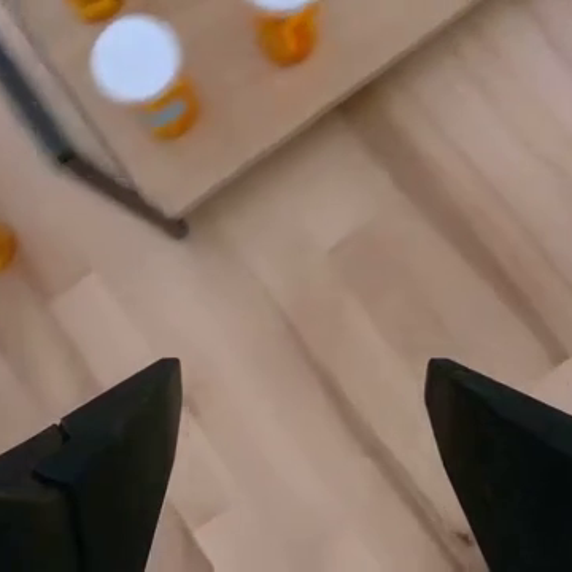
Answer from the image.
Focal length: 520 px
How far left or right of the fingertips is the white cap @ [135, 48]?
7.5 centimetres left.

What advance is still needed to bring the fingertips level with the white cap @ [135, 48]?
19.1 centimetres.

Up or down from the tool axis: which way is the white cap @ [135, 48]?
Up.

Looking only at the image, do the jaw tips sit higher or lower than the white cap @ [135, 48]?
Lower.

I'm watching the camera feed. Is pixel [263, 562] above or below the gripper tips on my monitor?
Below.

